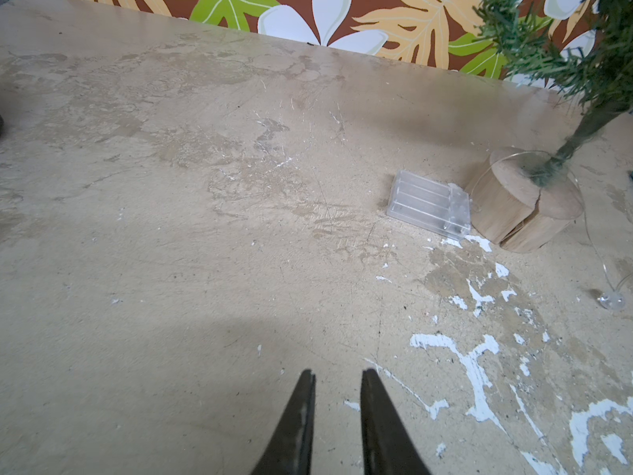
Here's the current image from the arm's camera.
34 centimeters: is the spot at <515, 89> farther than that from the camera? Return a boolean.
True

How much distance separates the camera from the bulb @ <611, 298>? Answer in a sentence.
Along the camera's viewing axis, the bulb @ <611, 298> is 23.3 centimeters out.

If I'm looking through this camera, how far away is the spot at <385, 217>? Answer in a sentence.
Measured from the camera, the spot at <385, 217> is 25.3 centimeters away.

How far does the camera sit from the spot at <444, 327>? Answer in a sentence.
By my estimate, the spot at <444, 327> is 19.7 centimeters from the camera.

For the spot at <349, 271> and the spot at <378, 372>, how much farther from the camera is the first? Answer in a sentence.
The spot at <349, 271> is farther from the camera than the spot at <378, 372> by 4.0 centimeters.

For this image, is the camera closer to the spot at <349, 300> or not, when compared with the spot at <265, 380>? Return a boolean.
False

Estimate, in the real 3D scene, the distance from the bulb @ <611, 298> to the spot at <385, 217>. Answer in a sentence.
The bulb @ <611, 298> and the spot at <385, 217> are 22.8 centimeters apart.

